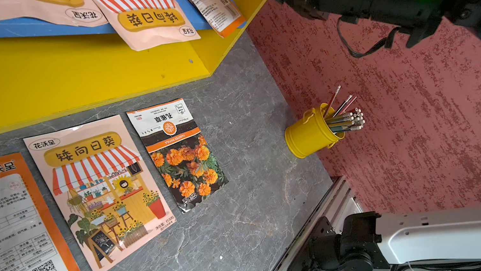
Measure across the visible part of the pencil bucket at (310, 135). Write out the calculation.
Actual span: about 11.1 cm
Edge pixels: (288, 147), (326, 124)
Span in the image = sqrt((326 - 288)^2 + (147 - 124)^2) = 44 px
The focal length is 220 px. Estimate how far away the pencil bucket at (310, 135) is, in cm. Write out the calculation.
Distance = focal length * actual span / span in the image = 220 * 11.1 / 44 = 55.5 cm
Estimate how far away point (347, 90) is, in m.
0.614
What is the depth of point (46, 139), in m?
0.265
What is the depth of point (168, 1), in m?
0.271
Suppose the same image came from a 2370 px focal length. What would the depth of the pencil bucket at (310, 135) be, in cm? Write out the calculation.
Distance = focal length * actual span / span in the image = 2370 * 11.1 / 44 = 597.9 cm
